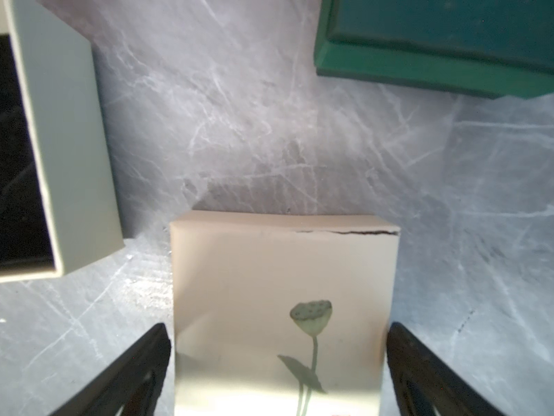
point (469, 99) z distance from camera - 10.4 cm
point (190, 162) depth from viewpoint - 10.7 cm
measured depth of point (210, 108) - 10.4 cm
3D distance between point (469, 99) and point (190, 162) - 13.0 cm
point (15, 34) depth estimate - 7.1 cm
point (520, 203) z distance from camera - 11.1 cm
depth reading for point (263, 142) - 10.6 cm
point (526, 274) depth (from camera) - 11.6 cm
